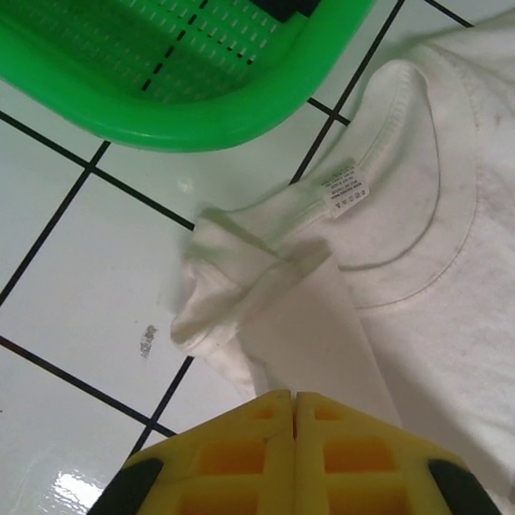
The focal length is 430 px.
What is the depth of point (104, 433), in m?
0.216
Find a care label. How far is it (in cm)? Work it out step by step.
Location: (344, 188)
Opposite edges: (325, 201), (362, 179)
Size in pixels = sqrt((362 - 325)^2 + (201 - 179)^2) = 43 px
Real size: about 2.6 cm
Depth = focal length * real size / size in pixels = 430 * 2.6 / 43 = 26.0 cm
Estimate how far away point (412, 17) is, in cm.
26.3
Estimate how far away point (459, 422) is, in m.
0.240
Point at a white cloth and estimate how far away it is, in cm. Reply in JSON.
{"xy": [485, 144], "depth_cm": 26.0}
